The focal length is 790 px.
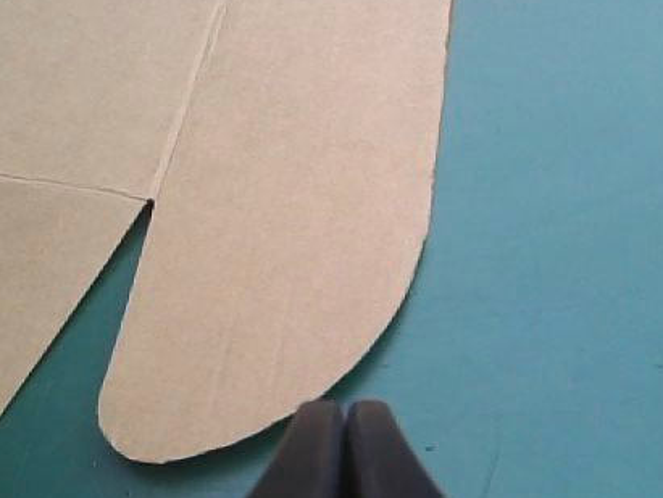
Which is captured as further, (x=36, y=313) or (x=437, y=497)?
(x=36, y=313)

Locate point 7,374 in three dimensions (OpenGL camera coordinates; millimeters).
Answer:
(-100, -39, -247)

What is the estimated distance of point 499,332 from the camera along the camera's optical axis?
0.256 metres

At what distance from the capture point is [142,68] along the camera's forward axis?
0.304 metres

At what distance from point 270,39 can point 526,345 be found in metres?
0.157

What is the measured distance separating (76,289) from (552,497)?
0.161 m

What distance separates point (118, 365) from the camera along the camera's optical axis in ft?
0.819

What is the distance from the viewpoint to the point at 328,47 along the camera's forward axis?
316 millimetres

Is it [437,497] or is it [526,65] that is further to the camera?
[526,65]

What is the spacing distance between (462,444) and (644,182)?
11.5cm

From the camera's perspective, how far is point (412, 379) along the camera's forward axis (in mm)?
247

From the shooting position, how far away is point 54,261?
266 mm

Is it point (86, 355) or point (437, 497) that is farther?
point (86, 355)

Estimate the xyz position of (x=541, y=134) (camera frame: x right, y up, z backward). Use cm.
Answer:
(7.6, 4.2, -29.0)

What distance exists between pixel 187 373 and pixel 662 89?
20.1cm

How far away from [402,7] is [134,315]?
166 mm

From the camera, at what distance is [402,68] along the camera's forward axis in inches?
12.16

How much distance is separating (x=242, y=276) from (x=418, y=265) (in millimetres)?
59

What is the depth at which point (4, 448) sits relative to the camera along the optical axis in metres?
0.236

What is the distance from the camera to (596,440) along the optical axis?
241mm

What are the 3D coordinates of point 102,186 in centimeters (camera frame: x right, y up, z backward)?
(-8.0, 2.2, -27.9)
